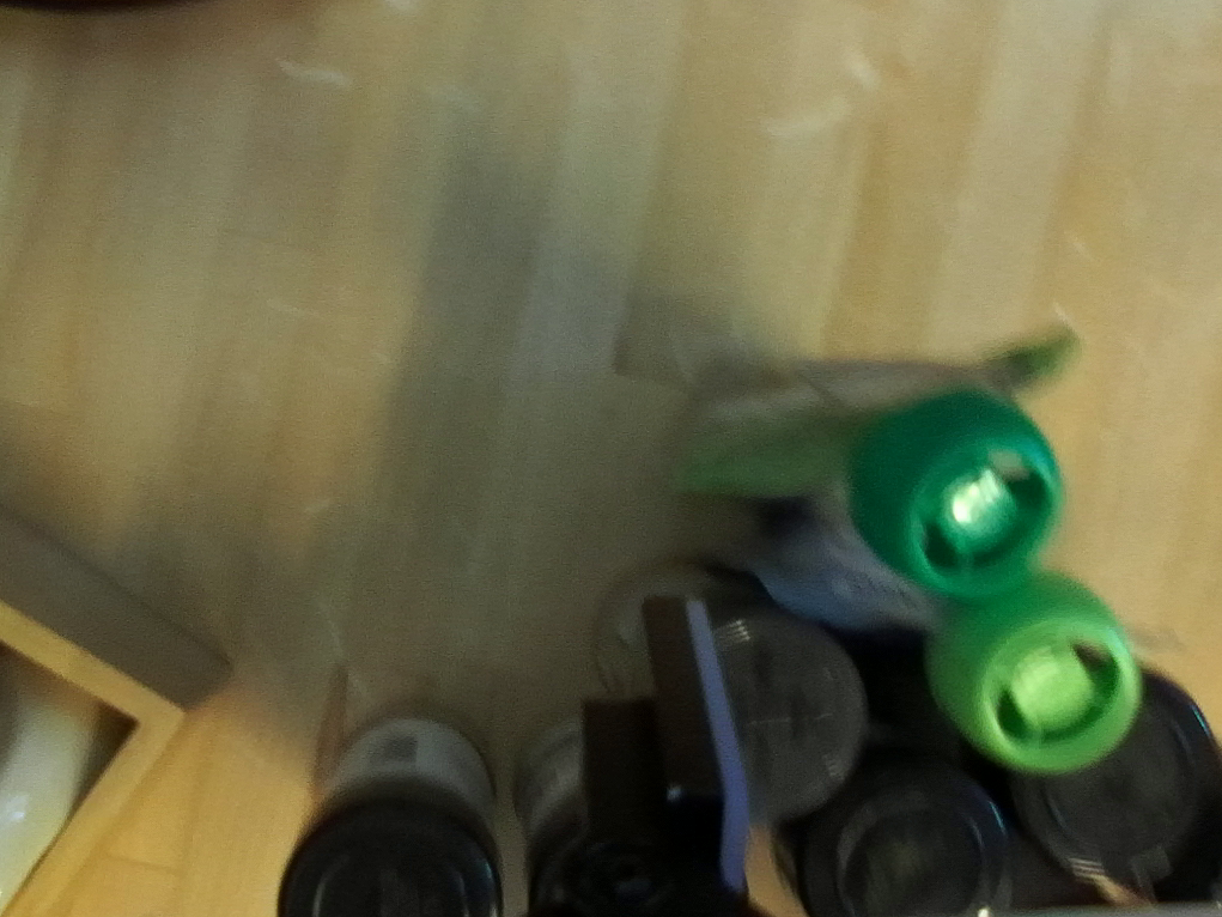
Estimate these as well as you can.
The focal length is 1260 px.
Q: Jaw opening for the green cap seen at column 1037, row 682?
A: ~3.1 cm
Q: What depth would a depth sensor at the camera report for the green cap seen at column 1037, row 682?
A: ~20.8 cm
